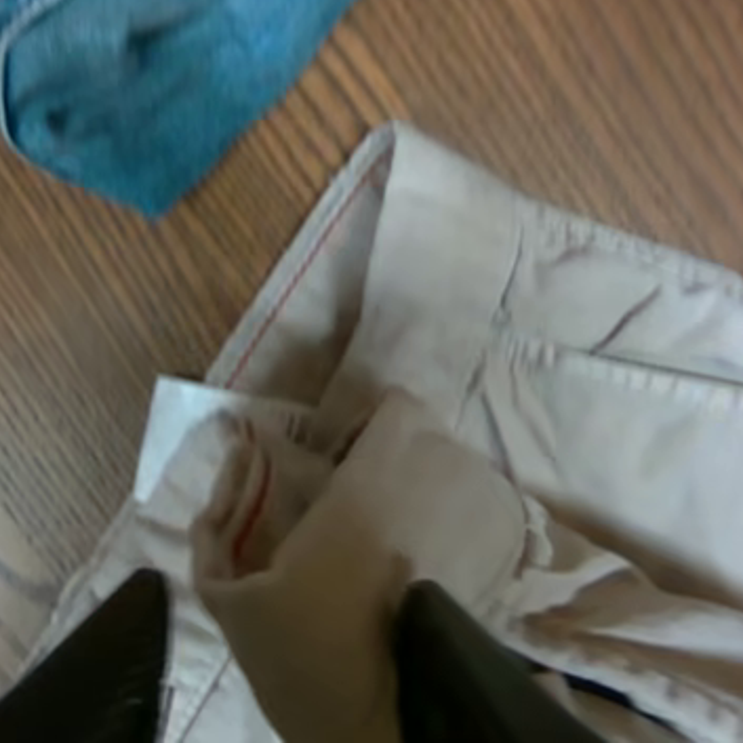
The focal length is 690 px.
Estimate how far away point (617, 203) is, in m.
0.196
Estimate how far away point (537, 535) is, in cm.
19.6
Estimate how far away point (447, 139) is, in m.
0.193
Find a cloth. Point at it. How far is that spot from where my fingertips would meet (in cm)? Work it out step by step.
Where the fingertips would meet: at (281, 608), depth ≈ 9.5 cm
Cloth: at (723, 436), depth ≈ 20.3 cm
Forward = object depth − fingertip depth = 20.3 − 9.5 = 10.8 cm
Right of the fingertips ≈ 13.1 cm
Down from the fingertips ≈ -1.3 cm
Distance = √(forward² + right² + down²) = √(10.8² + 13.1² + (-1.3)²) = 17.0 cm
